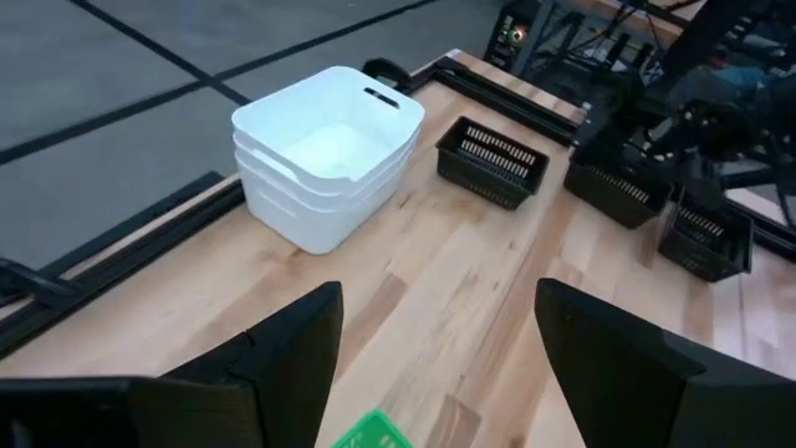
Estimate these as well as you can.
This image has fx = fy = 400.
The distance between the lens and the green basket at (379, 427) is 13.5 inches.
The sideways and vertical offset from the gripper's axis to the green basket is 1.2 inches left and 8.8 inches down.
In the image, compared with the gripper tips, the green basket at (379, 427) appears lower.
